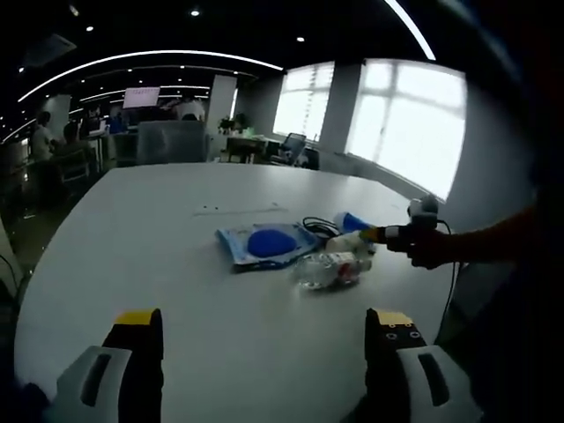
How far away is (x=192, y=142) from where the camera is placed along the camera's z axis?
1.029 m

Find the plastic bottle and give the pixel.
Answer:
(329, 268)

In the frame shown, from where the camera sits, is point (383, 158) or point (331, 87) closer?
point (383, 158)

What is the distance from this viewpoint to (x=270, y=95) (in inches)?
164.33

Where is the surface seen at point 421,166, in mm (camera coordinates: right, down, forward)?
(1742, -676, 1610)

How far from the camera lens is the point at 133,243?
33.6 cm

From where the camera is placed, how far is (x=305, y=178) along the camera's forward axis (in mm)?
909

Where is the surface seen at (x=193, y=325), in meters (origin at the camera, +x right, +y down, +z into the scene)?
(-0.116, 0.148, 0.224)

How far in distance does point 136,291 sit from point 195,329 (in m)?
0.131

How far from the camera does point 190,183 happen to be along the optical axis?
2.161 ft

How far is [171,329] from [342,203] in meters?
0.684

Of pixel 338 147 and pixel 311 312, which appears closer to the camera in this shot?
pixel 311 312

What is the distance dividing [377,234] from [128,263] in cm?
51.7

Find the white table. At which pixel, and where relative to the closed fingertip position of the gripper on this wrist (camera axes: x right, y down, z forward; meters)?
(159,238), offset (-0.259, -0.017, 0.245)

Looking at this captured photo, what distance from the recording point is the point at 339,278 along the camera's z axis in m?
0.328

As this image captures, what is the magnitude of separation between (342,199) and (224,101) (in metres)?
5.441

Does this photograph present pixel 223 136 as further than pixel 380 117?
Yes

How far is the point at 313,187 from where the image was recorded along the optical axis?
2.643 feet

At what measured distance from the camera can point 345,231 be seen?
0.496 metres
